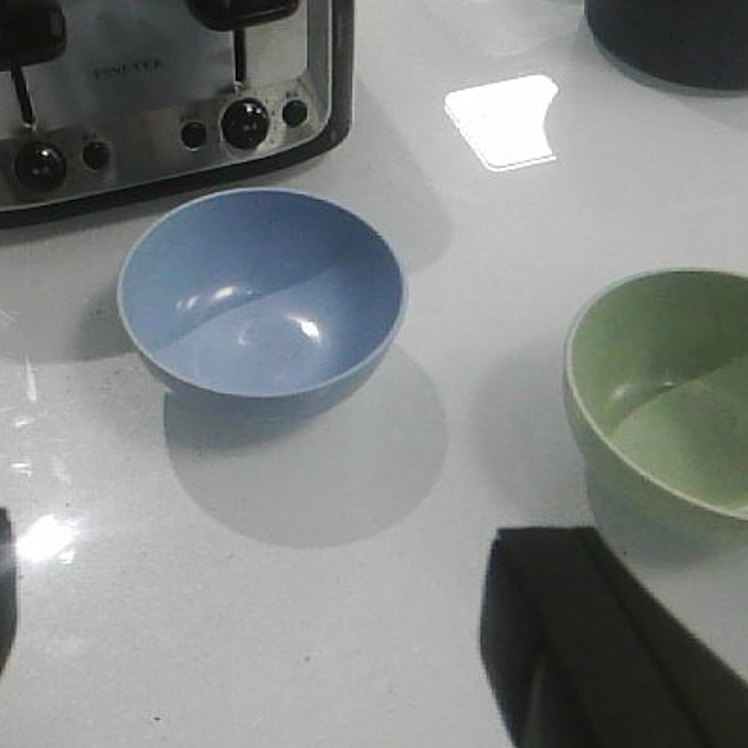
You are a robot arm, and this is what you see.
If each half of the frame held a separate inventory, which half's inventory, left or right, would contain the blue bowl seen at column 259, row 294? Left.
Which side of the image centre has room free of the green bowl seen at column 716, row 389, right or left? Left.
